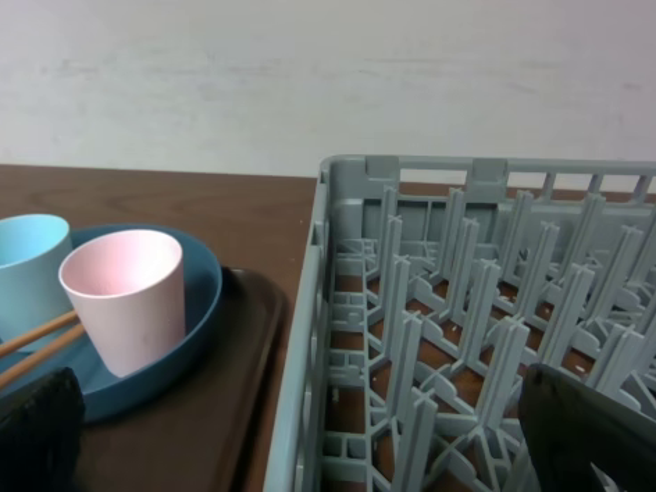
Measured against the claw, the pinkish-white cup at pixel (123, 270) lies left.
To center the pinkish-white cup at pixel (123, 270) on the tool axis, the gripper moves 4.6 in to the left and 3.1 in down.
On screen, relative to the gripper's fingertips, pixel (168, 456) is lower.
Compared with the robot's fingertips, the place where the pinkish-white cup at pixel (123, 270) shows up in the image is higher.
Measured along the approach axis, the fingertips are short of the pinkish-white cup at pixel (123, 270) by 8.0 in.
